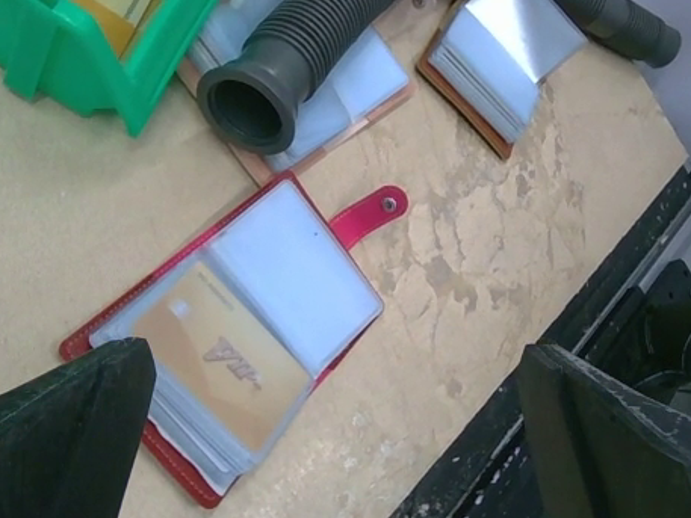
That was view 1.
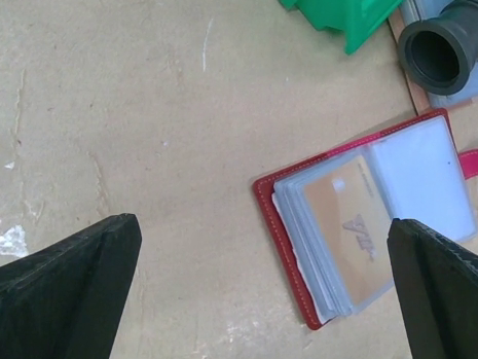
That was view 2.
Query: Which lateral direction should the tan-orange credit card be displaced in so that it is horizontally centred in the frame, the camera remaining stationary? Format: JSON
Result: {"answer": "left"}
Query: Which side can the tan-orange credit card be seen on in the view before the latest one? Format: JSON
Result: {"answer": "left"}
